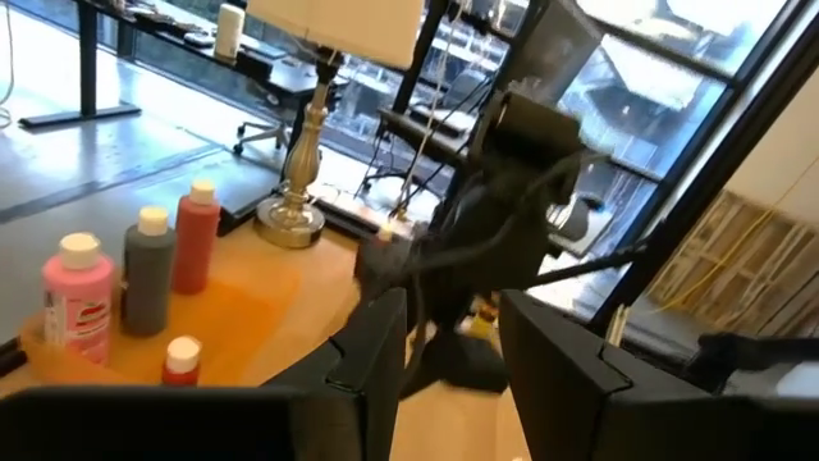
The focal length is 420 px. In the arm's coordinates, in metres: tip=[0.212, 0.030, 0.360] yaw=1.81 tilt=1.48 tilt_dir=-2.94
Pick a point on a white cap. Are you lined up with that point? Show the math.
White cap: at (78, 243)
Spot straight below the gripper: below the picture
Offset right in the picture ≈ -0.248 m
Offset up in the picture ≈ 0.233 m
Picture right, in the arm's axes = (cos(yaw), sin(yaw)) = (cos(1.81), sin(1.81)) = (-0.237, 0.972)
Picture up, in the arm's axes = (-sin(yaw), cos(yaw)) = (-0.972, -0.237)
Move = offset right · picture right + offset up · picture up = -0.248 · (-0.237, 0.972) + 0.233 · (-0.972, -0.237) = (-0.168, -0.296) m
Target = tip + move = (0.212, 0.030) + (-0.168, -0.296) = (0.044, -0.266) m
Length of the move = √((-0.168)² + (-0.296)²) = 0.340 m
Lined up (within 0.02 m)? 0.340 ≥ 0.02, so no
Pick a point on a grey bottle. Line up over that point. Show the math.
Grey bottle: at (149, 236)
Spot straight below the gripper: below the picture
Offset right in the picture ≈ -0.224 m
Offset up in the picture ≈ 0.303 m
Picture right, in the arm's axes = (cos(yaw), sin(yaw)) = (cos(1.81), sin(1.81)) = (-0.237, 0.972)
Picture up, in the arm's axes = (-sin(yaw), cos(yaw)) = (-0.972, -0.237)
Move = offset right · picture right + offset up · picture up = -0.224 · (-0.237, 0.972) + 0.303 · (-0.972, -0.237) = (-0.241, -0.290) m
Target = tip + move = (0.212, 0.030) + (-0.241, -0.290) = (-0.029, -0.260) m
Length of the move = √((-0.241)² + (-0.290)²) = 0.377 m
Lined up already (within 0.02 m)? 0.377 ≥ 0.02, so no
